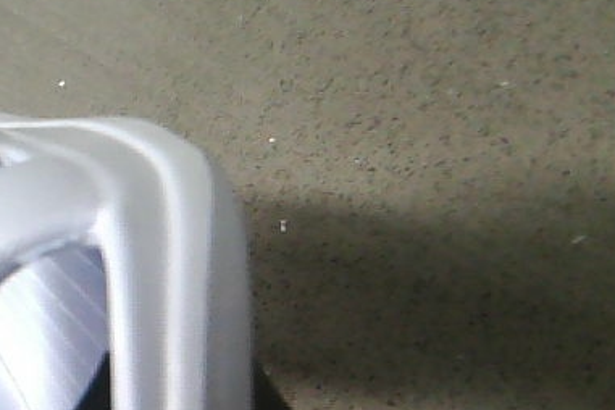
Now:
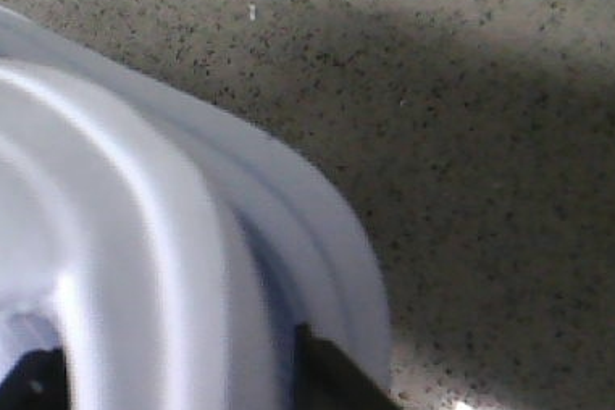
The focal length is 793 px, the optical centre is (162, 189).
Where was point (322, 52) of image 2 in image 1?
[335, 257]
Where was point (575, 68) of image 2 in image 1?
[507, 274]
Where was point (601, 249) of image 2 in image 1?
[528, 401]
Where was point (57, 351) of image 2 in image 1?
moved
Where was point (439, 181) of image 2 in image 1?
[420, 353]
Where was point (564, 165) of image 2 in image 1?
[502, 342]
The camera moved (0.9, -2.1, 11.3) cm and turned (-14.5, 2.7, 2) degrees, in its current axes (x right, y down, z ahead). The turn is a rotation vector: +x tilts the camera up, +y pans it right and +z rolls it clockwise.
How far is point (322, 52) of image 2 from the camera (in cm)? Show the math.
Match in image 1: (335, 257)
Lens distortion: small
With the camera's turn undone = (335, 257) rotated by (14.5, -2.7, -2) degrees = (297, 50)
Disparity in x = 297 − 322 = -25 px
Pixels from centre = 297 − 162 = 135 px
Depth = (focal length × move right − pixels from centre × move ahead) ÷ disparity = (793 × 0.9 − 135 × 11.3) ÷ (-25) = (713.7 − 1525.5) ÷ (-25) = -811.8 ÷ (-25) = 32.5 cm
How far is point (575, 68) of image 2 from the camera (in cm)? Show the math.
Match in image 1: (507, 274)
Lens distortion: small
With the camera's turn undone = (507, 274) rotated by (14.5, -2.7, -2) degrees = (465, 61)
Disparity in x = 465 − 575 = -110 px
Pixels from centre = 465 − 162 = 303 px
Depth = (focal length × move right − pixels from centre × move ahead) ÷ disparity = (793 × 0.9 − 303 × 11.3) ÷ (-110) = (713.7 − 3423.9) ÷ (-110) = -2710.2 ÷ (-110) = 24.6 cm
